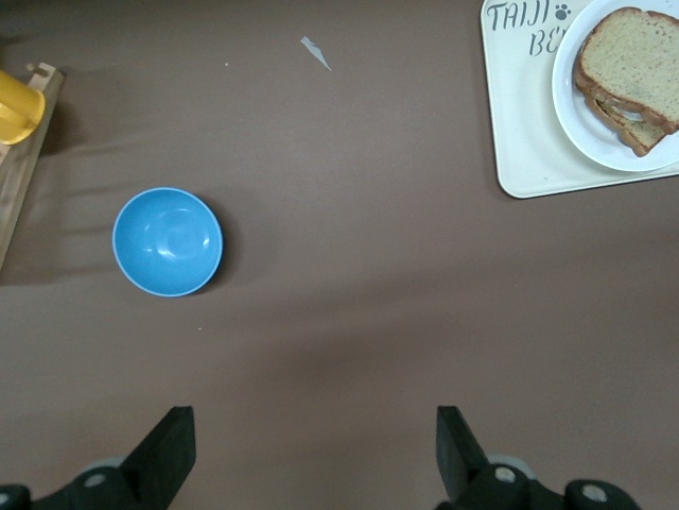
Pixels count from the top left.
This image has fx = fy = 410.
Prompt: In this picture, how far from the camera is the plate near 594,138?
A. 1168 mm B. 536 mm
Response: B

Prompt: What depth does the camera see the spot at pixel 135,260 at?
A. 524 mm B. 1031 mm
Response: A

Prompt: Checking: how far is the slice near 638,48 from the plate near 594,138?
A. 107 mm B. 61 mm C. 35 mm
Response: A

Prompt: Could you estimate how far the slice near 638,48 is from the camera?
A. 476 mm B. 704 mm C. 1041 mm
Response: A

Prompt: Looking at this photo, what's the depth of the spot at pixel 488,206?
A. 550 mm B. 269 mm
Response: A

